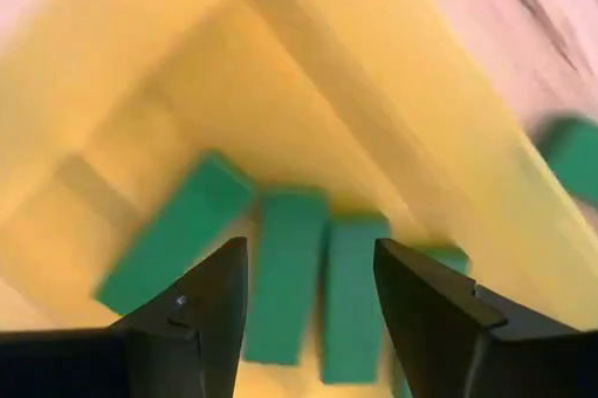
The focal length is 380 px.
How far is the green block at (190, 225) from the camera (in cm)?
15.9
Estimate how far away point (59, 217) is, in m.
0.159
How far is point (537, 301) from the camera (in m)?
0.174
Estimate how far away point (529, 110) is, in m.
0.150
